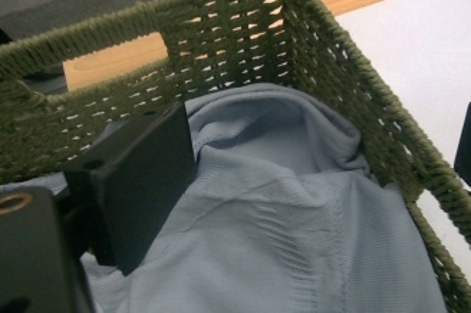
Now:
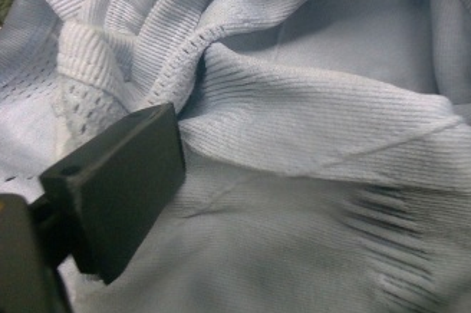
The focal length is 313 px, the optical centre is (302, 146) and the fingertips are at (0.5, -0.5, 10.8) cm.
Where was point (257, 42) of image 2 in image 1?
[225, 144]
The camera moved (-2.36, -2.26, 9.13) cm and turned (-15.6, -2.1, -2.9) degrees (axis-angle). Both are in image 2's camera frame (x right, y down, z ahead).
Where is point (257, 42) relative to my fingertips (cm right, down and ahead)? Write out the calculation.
In image 1: (225, 144)
Lens distortion: small, but there's too little parallax to triangulate reliably
Estimated depth ≈ 10.5 cm
Right of the camera = (x − centre x) × depth / focal length = (257 − 302) × 10.5 / 313 = -1.5 cm
Down from the camera = (y − centre y) × depth / focal length = (42 − 146) × 10.5 / 313 = -3.5 cm
Offset = (right, down, depth) − fingertips = (-1.5, -3.5, 10.5) − (0.5, -0.5, 10.8) = (-2.0, -3.0, -0.3) cm
Is that point where the fingertips would close? no
